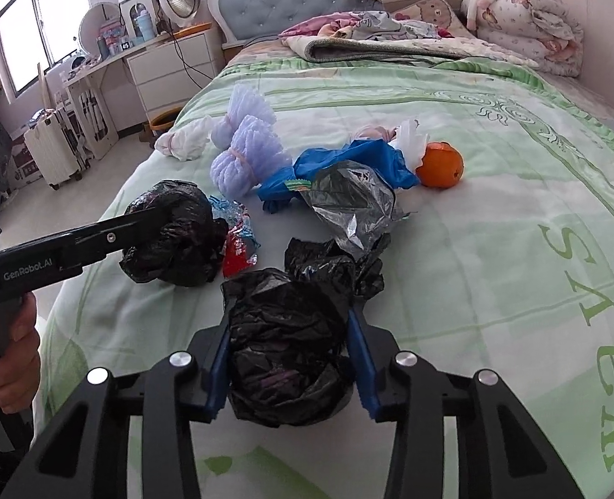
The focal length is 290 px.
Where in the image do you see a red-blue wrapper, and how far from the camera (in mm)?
(239, 237), 189 mm

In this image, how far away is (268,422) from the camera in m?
0.095

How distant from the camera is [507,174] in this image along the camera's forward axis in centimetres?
24.0

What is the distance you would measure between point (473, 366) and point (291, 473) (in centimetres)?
10.8

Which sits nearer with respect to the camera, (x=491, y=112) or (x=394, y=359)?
(x=394, y=359)

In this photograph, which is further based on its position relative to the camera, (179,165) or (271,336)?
(179,165)

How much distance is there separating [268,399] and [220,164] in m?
0.187

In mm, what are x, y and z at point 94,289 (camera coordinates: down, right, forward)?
(36, -174, 186)

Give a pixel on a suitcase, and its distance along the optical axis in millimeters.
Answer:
[56,149], 1396 millimeters

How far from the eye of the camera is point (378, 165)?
0.186m

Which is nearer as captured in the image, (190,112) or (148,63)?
(190,112)

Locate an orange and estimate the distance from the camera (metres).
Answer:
[441, 165], 0.218 metres

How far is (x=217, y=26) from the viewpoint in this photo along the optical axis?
57.64 inches

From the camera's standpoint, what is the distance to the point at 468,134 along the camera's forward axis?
1.000ft

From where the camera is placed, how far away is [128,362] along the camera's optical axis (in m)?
0.140

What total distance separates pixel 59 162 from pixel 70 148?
138 millimetres

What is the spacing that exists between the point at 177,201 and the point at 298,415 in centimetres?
14.3

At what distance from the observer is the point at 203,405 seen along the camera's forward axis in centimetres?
6.4

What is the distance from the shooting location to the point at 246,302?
0.115 meters

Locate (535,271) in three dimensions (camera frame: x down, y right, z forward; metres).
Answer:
(0.019, 0.169, 0.160)

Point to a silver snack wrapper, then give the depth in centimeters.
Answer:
(353,210), 15.5 centimeters
